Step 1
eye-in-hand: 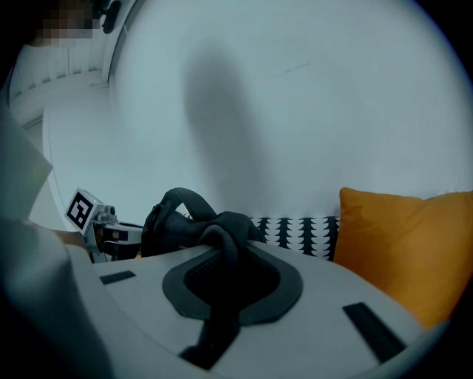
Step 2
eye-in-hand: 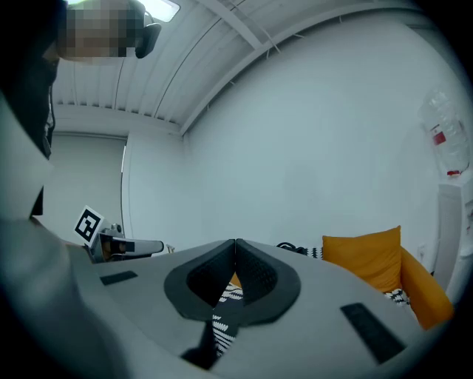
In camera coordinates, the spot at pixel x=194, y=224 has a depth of 154.5cm.
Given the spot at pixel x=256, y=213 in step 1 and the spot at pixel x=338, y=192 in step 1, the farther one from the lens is the spot at pixel x=256, y=213 in step 1.
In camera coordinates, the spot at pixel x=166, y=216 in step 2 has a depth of 130.4cm.
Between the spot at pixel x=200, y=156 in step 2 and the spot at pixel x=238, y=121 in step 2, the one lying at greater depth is the spot at pixel x=200, y=156 in step 2.
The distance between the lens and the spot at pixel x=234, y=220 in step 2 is 110.0cm.
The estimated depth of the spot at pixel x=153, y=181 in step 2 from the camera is 131.0cm.
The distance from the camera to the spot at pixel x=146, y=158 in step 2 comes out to 129.8cm.
